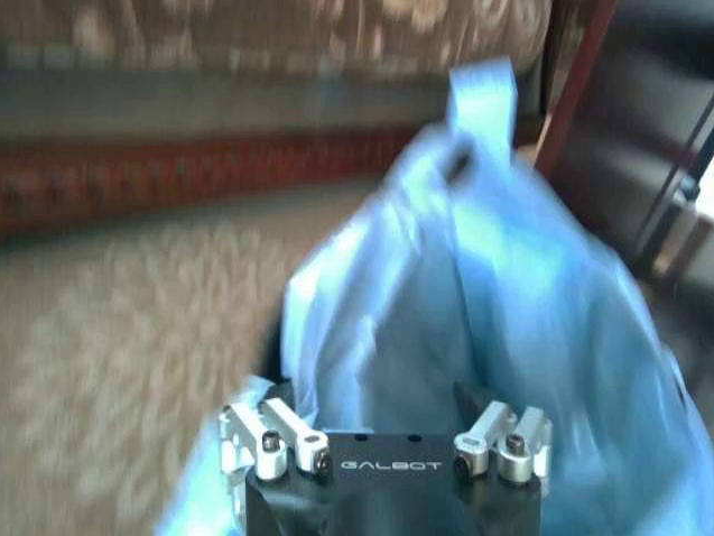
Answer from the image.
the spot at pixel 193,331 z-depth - 0.548 metres
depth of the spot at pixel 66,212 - 0.513 metres
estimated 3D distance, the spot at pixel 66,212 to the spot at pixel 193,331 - 0.210 metres
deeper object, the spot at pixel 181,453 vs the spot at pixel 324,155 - the spot at pixel 324,155
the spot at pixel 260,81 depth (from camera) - 0.611 metres
